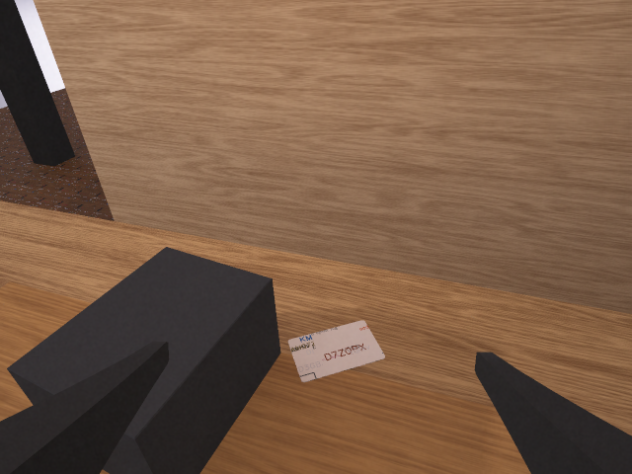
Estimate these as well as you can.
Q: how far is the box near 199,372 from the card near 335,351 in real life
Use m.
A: 0.160 m
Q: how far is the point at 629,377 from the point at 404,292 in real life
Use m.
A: 0.220 m
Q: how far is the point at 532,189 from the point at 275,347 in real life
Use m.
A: 0.526 m
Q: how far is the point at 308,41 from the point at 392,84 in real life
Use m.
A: 0.154 m
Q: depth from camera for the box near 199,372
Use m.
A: Roughly 0.275 m from the viewpoint.
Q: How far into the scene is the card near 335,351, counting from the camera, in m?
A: That's 0.399 m.
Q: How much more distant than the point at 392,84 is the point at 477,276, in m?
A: Looks like 0.149 m.
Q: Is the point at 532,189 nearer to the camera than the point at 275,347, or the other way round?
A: Should be the point at 275,347.
